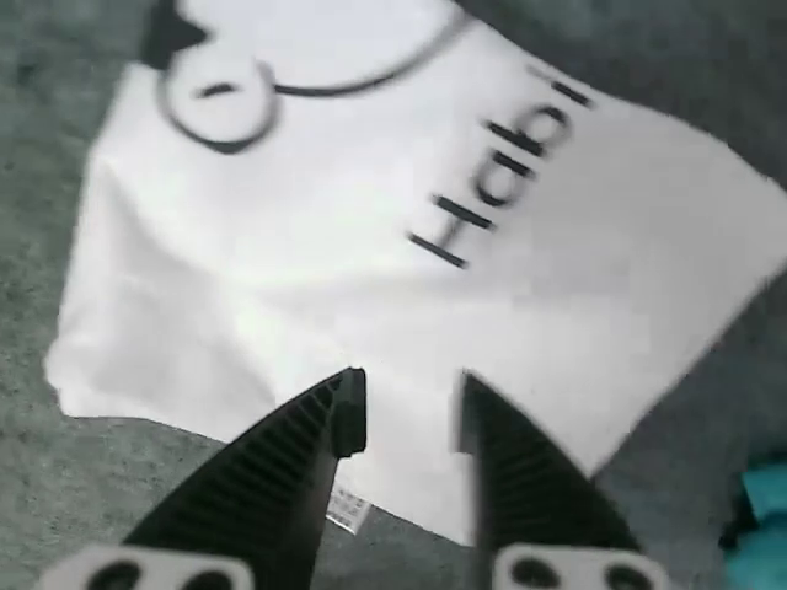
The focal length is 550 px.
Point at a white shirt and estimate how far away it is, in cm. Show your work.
Pixel: (369, 246)
Opposite edges: (90, 152), (702, 353)
Apparent size = sqrt((702 - 90)^2 + (353 - 152)^2) = 644 px
Actual size: about 20.0 cm
Depth = focal length * actual size / apparent size = 550 * 20.0 / 644 = 17.1 cm
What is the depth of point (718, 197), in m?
0.159
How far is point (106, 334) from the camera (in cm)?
19.1
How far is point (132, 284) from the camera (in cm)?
18.1
